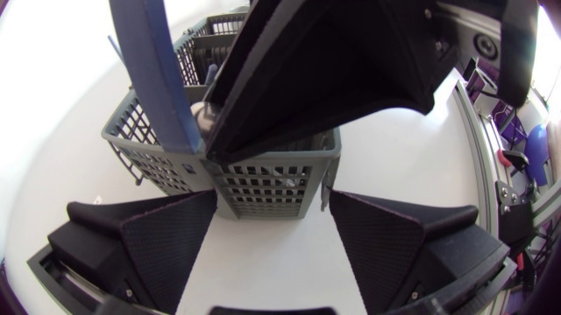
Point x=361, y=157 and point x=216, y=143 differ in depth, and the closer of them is point x=216, y=143.
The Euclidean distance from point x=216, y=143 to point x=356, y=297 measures 180 millimetres.
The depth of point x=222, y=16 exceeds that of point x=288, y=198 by 101 millimetres.
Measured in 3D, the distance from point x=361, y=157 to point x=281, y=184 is 155 millimetres.
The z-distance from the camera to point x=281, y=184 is 105 millimetres.
